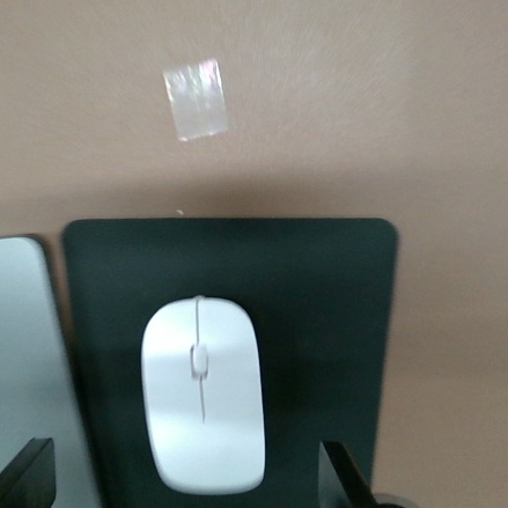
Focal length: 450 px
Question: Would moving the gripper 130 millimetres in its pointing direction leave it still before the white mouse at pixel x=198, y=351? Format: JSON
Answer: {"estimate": false}

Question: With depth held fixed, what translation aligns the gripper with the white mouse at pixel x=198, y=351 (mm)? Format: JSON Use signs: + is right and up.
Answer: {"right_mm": 1, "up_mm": 23}

